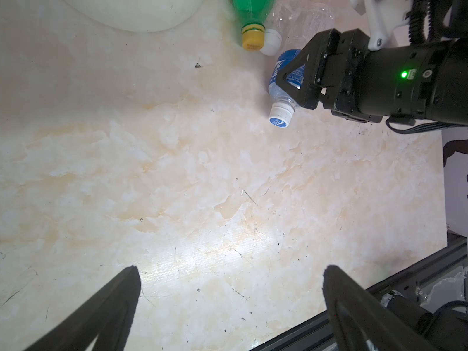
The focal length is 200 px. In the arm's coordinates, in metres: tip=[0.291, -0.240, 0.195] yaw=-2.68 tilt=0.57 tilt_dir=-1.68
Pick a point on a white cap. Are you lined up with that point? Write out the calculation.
White cap: at (272, 41)
Spot straight below the gripper: (183, 208)
Error right in the picture ~ 0.120 m
Error up in the picture ~ 0.219 m
Picture right, in the arm's axes = (cos(yaw), sin(yaw)) = (cos(-2.68), sin(-2.68)) = (-0.895, -0.445)
Picture up, in the arm's axes = (-sin(yaw), cos(yaw)) = (0.445, -0.895)
Move = error right * picture right + error up * picture up = 0.120 * (-0.895, -0.445) + 0.219 * (0.445, -0.895) = (-0.010, -0.249) m
New position = tip + move = (0.291, -0.240) + (-0.010, -0.249) = (0.281, -0.489) m
Distance to move = sqrt((-0.010)**2 + (-0.249)**2) = 0.249 m
Lined up (within 0.02 m)? 0.249 >= 0.02, so no
